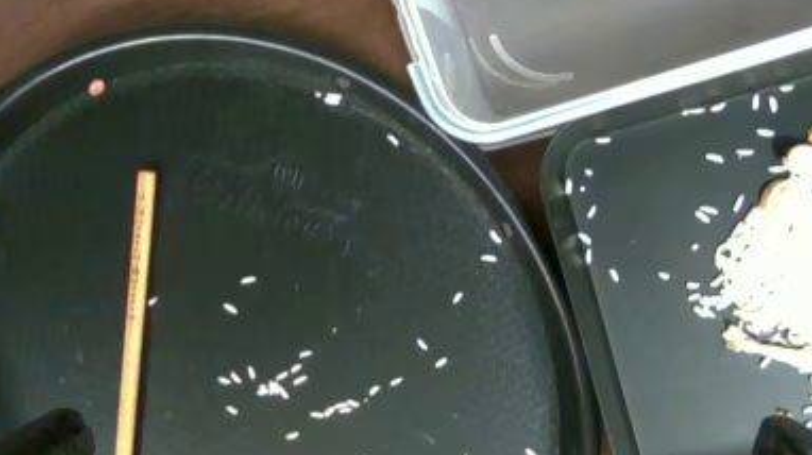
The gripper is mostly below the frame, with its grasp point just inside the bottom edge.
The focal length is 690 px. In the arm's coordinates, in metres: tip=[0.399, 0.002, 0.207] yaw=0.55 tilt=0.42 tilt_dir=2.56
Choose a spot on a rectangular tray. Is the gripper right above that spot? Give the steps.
Rectangular tray: at (623, 26)
Going straight down, the gripper lands at: (509, 253)
Gap right in the image ~ 0.046 m
Gap up in the image ~ 0.095 m
Image right, in the arm's axes = (cos(yaw), sin(yaw)) = (cos(0.55), sin(0.55)) = (0.853, 0.523)
Image up, in the arm's axes = (-sin(yaw), cos(yaw)) = (-0.523, 0.853)
Move = gap right * image right + gap up * image up = 0.046 * (0.853, 0.523) + 0.095 * (-0.523, 0.853) = (-0.010, 0.105) m
New position = tip + move = (0.399, 0.002) + (-0.010, 0.105) = (0.389, 0.107) m
Length of the move = sqrt((-0.010)**2 + 0.105**2) = 0.105 m
Lined up (within 0.02 m)? 0.105 >= 0.02, so no
